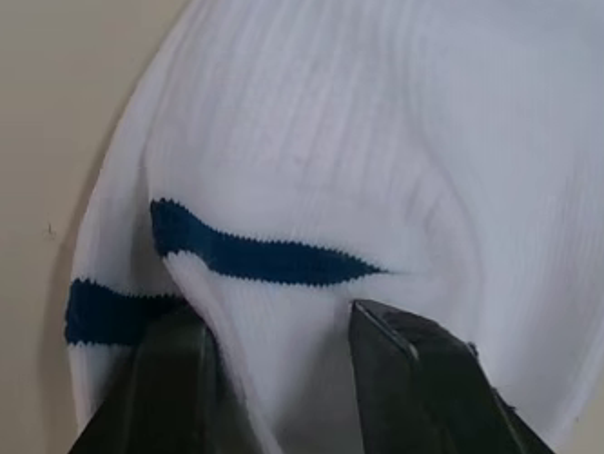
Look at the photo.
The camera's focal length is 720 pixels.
From where the camera stands, is the spot at pixel x=254, y=378 or the spot at pixel x=193, y=440 closer?

spot at pixel x=193, y=440

For this image, is the camera closer to the spot at pixel x=53, y=175 or not, when compared with the spot at pixel x=155, y=356? (yes/no)

No

distance camera the spot at pixel x=338, y=264
(in cm)

10.3

Please report the distance between the lens and the spot at pixel x=494, y=338. (in cm)

11.1

